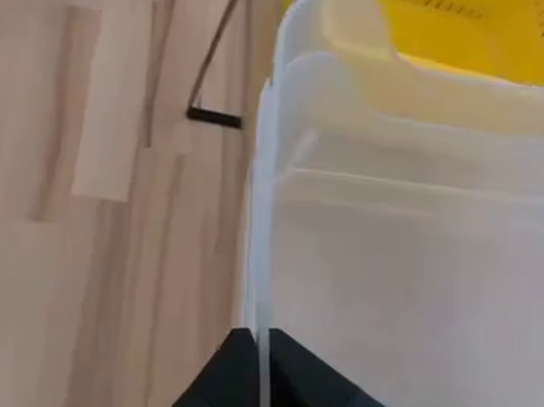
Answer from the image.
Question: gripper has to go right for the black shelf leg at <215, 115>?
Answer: no

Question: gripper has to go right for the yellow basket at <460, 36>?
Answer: yes

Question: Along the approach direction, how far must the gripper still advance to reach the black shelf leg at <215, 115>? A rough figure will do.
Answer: About 34 cm, forward only.

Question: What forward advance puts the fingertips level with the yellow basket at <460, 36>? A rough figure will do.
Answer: The yellow basket at <460, 36> is 23 cm ahead.

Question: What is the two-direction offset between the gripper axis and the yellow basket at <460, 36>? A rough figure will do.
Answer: It's 14 cm right and 8 cm up in the gripper's frame.

